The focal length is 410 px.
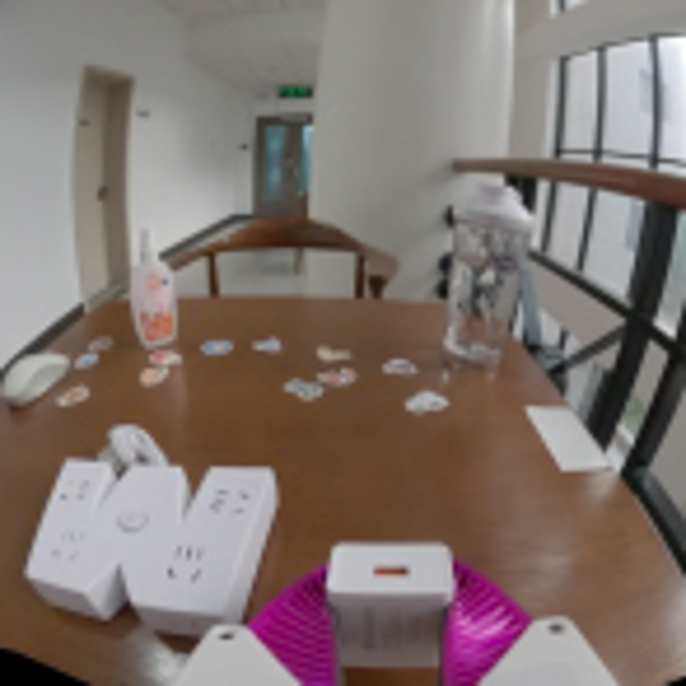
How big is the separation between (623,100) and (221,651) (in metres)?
6.465

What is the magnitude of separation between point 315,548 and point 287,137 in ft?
25.443

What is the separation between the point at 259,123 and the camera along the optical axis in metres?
6.715

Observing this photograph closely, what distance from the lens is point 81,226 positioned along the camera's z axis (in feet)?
9.421

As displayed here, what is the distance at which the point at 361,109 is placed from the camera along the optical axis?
1.394m

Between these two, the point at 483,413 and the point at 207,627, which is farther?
the point at 483,413

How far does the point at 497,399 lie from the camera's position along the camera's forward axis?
1.299 feet

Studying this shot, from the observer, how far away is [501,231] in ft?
1.241

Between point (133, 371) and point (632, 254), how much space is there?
18.229ft

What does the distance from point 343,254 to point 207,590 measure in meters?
1.587

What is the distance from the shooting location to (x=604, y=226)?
4.690m

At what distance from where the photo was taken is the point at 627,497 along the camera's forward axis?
10.17 inches

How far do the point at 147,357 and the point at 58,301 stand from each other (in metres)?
2.661

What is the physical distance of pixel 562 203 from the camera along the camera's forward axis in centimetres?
533.2

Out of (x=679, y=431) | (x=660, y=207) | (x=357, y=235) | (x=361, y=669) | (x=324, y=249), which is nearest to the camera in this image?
(x=361, y=669)

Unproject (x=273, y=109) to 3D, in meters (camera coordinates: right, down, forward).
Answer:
(-1.372, -4.390, 6.621)

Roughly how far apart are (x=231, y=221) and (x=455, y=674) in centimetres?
718.1

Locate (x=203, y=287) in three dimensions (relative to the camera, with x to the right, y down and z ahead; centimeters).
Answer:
(-125.9, -52.9, 351.5)

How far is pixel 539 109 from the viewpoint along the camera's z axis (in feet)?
17.415

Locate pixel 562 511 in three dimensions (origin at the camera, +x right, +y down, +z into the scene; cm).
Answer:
(16.1, 12.0, 25.1)

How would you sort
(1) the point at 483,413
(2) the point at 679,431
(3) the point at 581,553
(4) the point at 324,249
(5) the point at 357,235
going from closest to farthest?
(3) the point at 581,553, (1) the point at 483,413, (4) the point at 324,249, (5) the point at 357,235, (2) the point at 679,431

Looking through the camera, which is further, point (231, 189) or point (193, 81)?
point (231, 189)

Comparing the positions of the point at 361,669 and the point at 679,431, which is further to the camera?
the point at 679,431
